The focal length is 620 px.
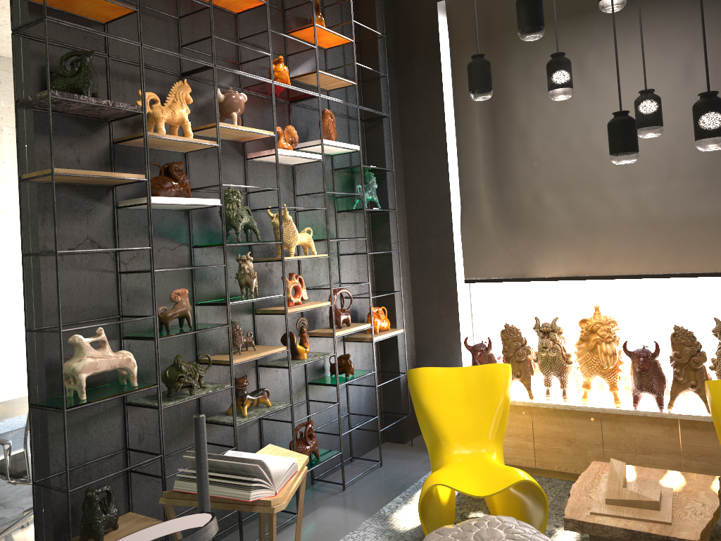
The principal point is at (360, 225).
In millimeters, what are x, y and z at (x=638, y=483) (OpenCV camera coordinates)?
(1468, 1361, 3284)

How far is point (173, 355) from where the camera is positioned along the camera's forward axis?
3465mm

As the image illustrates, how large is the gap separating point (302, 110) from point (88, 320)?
2.25 meters

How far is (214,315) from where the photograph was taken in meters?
3.74

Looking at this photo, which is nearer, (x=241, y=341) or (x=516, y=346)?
(x=241, y=341)

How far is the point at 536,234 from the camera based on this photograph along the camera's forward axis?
4.83 m

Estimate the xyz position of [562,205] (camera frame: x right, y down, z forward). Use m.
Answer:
(1.54, -0.15, 4.75)

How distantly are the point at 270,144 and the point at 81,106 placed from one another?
1.54 m

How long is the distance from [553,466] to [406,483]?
39.6 inches

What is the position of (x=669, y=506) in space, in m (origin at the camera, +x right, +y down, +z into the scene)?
(1.48, 1.35, 2.99)

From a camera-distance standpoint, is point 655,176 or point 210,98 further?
point 655,176

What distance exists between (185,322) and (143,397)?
1.55ft

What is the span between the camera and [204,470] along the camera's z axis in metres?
0.96

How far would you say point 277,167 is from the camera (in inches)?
154

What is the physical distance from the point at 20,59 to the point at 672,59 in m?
4.05

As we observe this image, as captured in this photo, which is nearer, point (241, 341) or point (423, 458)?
point (241, 341)

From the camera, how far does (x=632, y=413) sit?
3.90m

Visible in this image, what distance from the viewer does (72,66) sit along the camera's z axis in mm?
2998

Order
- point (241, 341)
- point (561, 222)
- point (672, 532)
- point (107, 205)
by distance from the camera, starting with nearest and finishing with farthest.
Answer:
point (672, 532)
point (107, 205)
point (241, 341)
point (561, 222)

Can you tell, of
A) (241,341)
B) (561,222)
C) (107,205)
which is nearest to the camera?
(107,205)

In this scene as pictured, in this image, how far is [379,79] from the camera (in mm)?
5282

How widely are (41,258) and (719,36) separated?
4350 mm

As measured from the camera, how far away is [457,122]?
5235 mm
